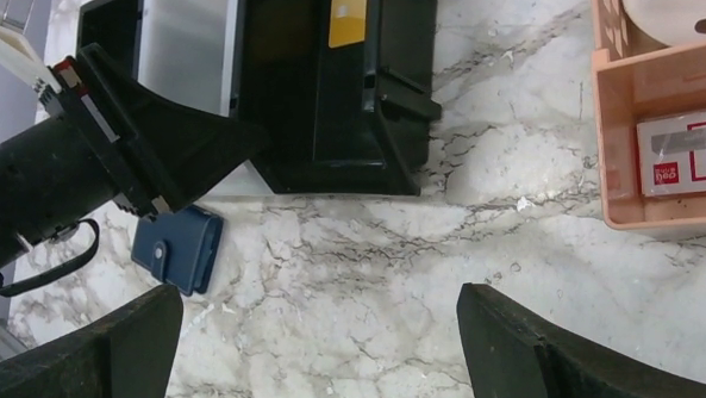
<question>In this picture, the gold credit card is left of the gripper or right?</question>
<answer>right</answer>
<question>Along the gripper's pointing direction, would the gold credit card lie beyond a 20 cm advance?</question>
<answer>Yes.</answer>
